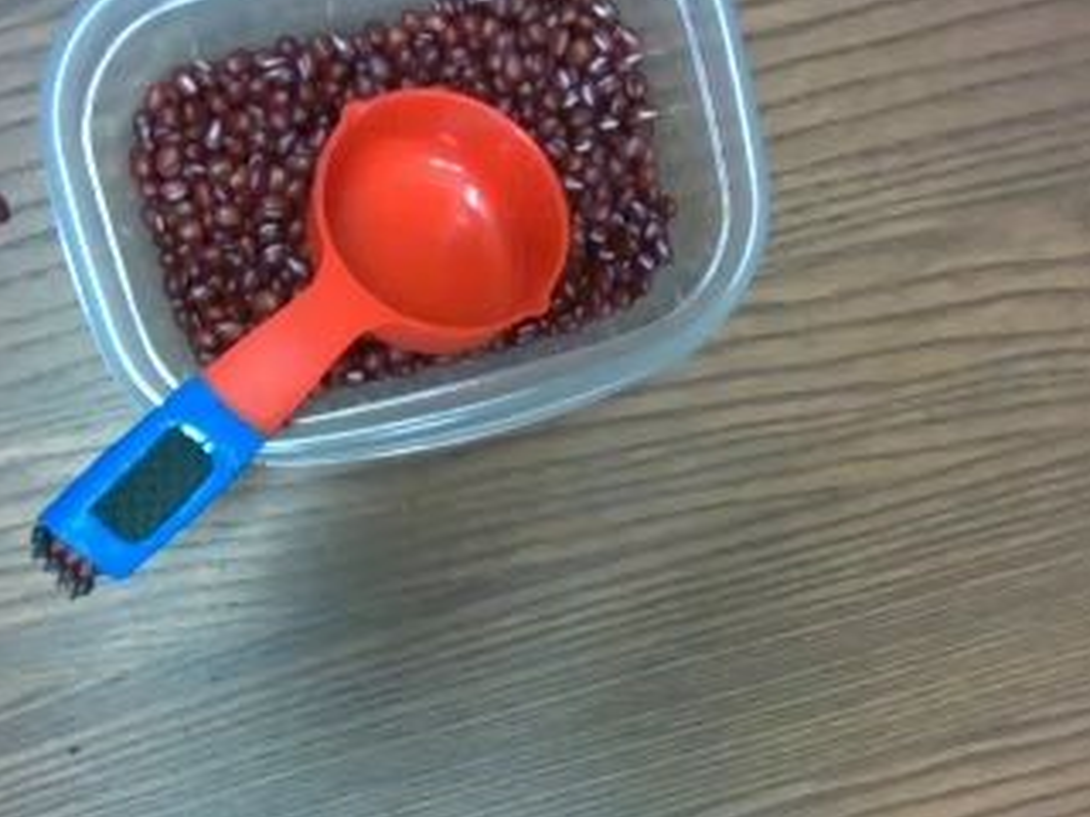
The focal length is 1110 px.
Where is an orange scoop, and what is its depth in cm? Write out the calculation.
Pixel: (437, 219)
Edges: (306, 233), (497, 332)
Span in the image = sqrt((497 - 306)^2 + (332 - 233)^2) = 215 px
Physical span ≈ 5.0 cm
Depth = focal length * physical span / span in the image = 1110 * 5.0 / 215 = 25.8 cm
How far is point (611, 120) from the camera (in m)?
0.288
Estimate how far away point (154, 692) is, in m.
0.333
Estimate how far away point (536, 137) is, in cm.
28.6
